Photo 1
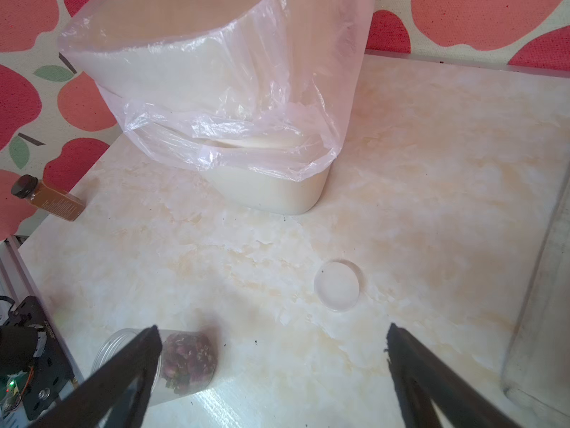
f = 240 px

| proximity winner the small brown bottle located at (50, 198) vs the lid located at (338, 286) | The lid. |
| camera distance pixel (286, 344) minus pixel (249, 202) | -56 mm. |
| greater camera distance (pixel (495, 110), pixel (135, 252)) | Pixel (135, 252). |
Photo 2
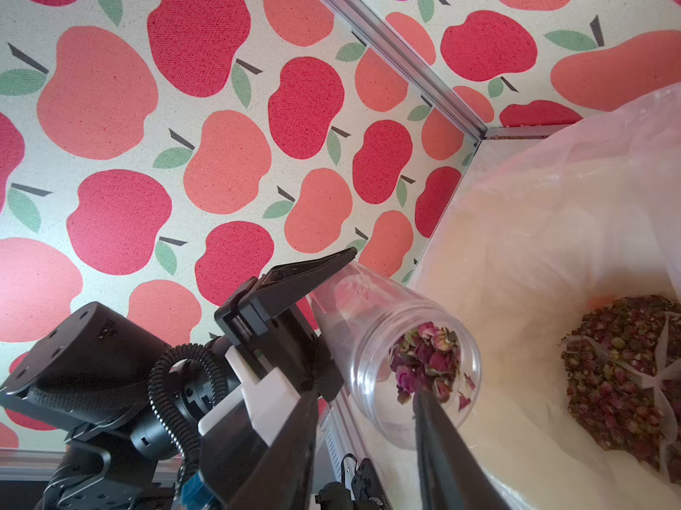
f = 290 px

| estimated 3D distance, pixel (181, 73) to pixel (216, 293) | 394 mm. |
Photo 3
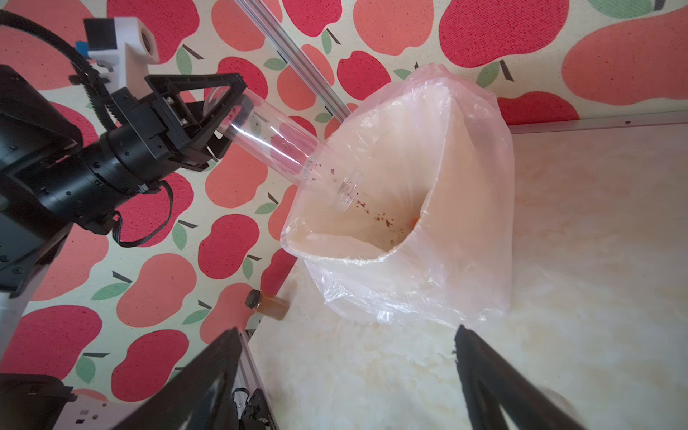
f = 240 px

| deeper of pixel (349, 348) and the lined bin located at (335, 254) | Pixel (349, 348). |
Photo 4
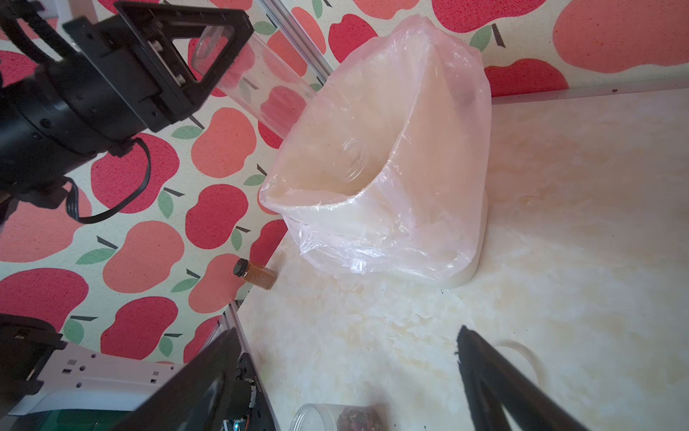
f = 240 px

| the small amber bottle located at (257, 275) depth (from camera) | 642 mm. |
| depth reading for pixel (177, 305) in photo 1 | 358 mm. |
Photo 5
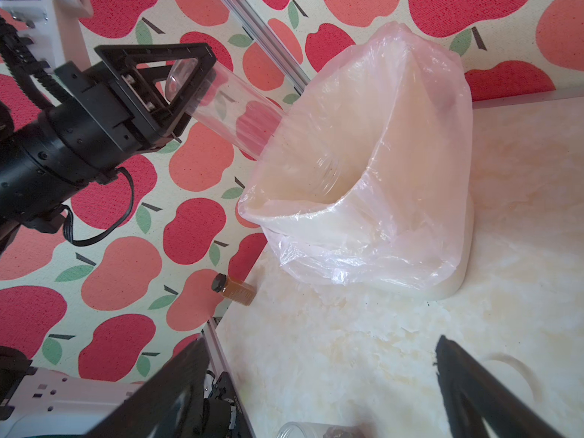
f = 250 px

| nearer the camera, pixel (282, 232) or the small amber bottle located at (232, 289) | Pixel (282, 232). |
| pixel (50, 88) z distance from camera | 195 mm. |
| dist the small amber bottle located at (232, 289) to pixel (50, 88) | 538 mm. |
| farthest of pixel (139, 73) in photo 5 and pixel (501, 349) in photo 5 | Pixel (501, 349) in photo 5. |
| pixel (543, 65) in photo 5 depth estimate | 358 mm. |
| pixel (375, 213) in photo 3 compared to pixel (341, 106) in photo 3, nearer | Pixel (375, 213) in photo 3. |
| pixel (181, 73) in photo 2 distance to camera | 506 mm. |
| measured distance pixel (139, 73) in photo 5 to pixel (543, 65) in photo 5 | 558 mm. |
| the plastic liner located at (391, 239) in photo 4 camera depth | 202 mm. |
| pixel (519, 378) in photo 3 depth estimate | 71 mm. |
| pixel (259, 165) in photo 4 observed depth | 736 mm. |
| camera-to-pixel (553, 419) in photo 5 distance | 219 mm. |
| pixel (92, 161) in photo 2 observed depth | 512 mm. |
